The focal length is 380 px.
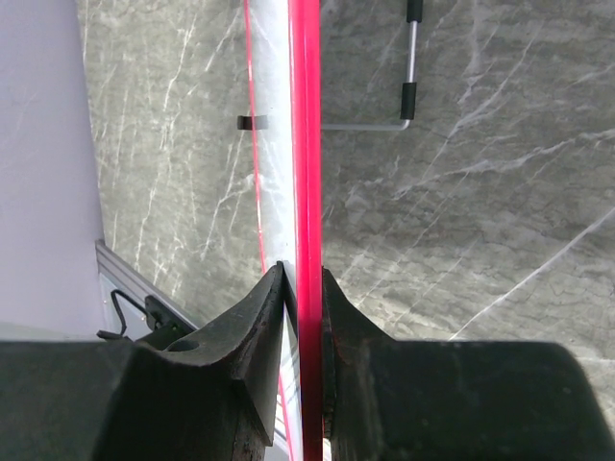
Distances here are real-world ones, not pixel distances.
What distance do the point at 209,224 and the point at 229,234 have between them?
38 millimetres

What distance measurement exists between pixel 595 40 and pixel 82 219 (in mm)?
789

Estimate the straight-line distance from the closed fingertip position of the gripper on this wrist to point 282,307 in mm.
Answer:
21

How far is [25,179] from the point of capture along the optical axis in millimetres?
615

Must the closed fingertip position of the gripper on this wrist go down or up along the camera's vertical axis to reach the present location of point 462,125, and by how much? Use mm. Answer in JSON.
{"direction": "up", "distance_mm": 91}

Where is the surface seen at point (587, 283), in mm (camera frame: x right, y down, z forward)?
(177, 36, 242)

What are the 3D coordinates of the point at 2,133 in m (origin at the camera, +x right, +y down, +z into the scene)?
(-0.476, -0.144, 0.568)

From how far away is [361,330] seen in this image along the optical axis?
84mm

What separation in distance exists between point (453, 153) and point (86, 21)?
22.55 inches

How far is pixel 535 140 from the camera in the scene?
239mm

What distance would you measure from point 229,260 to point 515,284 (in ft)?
1.09

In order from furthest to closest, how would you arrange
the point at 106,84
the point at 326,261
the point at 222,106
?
the point at 106,84
the point at 222,106
the point at 326,261

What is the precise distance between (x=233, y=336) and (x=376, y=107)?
26.0cm

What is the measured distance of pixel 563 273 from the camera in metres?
0.25

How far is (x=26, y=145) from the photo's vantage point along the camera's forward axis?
0.60 metres

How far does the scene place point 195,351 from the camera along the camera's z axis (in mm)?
71

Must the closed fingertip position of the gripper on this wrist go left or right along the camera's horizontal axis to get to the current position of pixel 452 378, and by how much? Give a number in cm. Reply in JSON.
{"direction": "right", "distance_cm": 1.7}

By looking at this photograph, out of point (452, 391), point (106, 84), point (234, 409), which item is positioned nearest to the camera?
point (452, 391)

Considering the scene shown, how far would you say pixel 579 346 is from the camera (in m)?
0.26

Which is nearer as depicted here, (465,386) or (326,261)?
(465,386)

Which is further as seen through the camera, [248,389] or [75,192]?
[75,192]

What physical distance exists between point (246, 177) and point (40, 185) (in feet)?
1.47

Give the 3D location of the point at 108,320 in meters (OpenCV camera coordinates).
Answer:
(-0.459, 0.204, 0.830)

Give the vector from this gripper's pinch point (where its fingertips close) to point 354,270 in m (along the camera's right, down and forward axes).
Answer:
(0.042, 0.021, 0.210)

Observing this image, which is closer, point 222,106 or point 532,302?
point 532,302

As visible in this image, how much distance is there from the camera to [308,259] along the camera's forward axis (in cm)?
9.7

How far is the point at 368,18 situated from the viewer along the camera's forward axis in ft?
0.94
